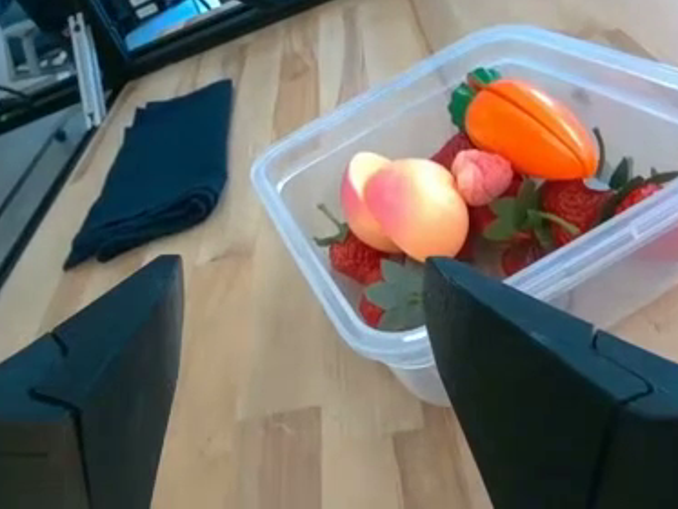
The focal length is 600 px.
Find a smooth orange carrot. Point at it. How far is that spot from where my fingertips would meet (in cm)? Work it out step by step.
Where the fingertips would meet: pixel (320, 282), depth ≈ 10.9 cm
Smooth orange carrot: pixel (529, 128), depth ≈ 23.8 cm
Ahead = object depth - fingertip depth = 23.8 - 10.9 = 12.9 cm
Right of the fingertips ≈ 9.7 cm
Down from the fingertips ≈ -4.0 cm
Distance = √(ahead² + right² + down²) = √(12.9² + 9.7² + (-4.0)²) = 16.6 cm
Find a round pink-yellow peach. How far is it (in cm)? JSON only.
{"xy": [413, 204], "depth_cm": 24.2}
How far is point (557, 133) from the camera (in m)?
0.231
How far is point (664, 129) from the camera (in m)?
0.240
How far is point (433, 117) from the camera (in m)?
0.332
